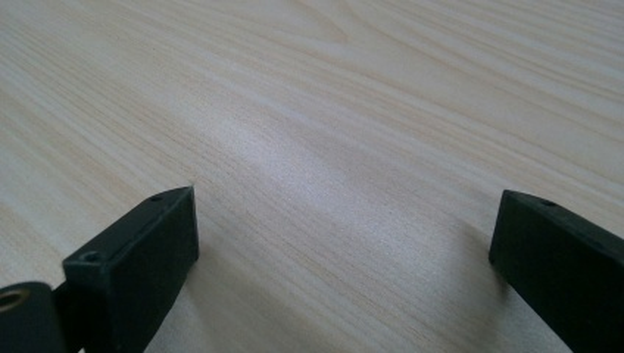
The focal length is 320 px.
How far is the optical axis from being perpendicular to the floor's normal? 63 deg
